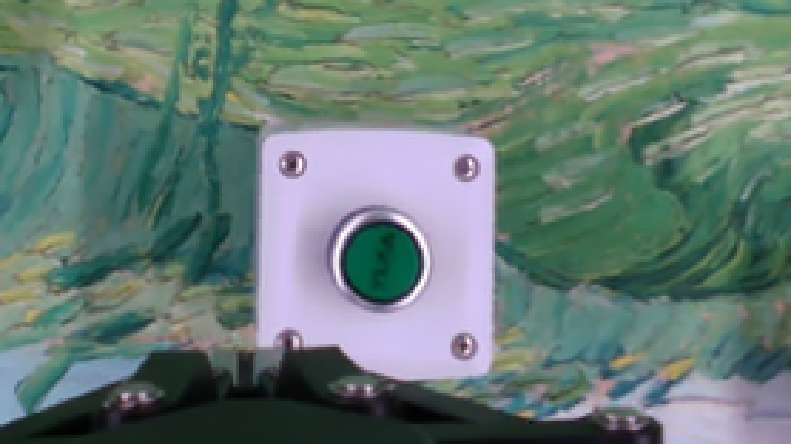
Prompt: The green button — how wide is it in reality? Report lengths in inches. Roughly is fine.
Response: 1

